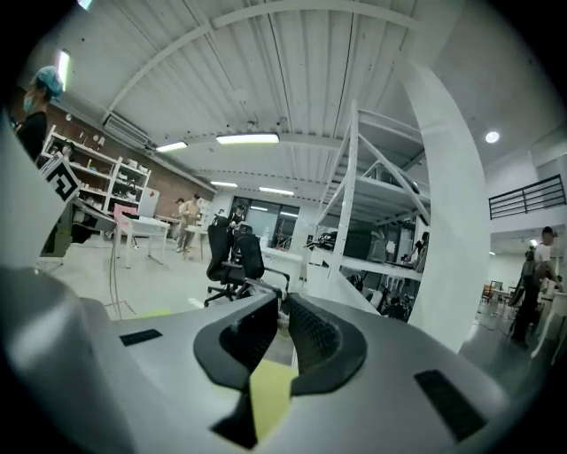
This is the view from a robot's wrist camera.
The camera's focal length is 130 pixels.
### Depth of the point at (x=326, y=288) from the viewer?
0.55m

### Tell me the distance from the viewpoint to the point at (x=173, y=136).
2.41m

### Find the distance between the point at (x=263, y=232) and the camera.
4.82m

